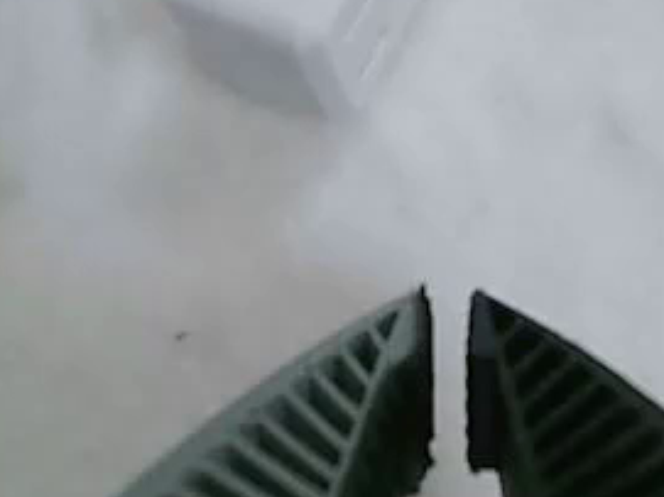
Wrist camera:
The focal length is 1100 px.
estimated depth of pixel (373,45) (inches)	5.1
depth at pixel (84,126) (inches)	6.1
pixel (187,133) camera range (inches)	6.0
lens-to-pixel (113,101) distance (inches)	6.1
